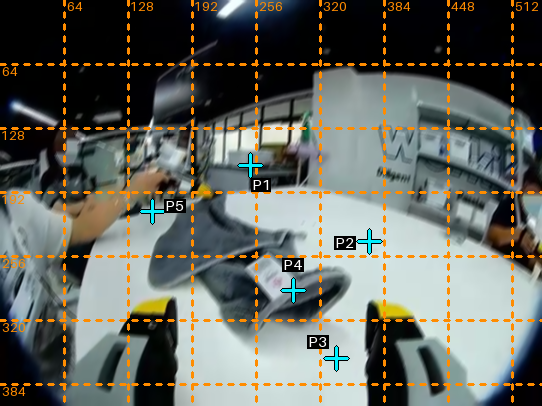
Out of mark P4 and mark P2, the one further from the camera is mark P2.
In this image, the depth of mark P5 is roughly 56.8 centimeters.
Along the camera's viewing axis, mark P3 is 14.5 centimeters out.
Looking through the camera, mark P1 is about 238.2 centimeters away.
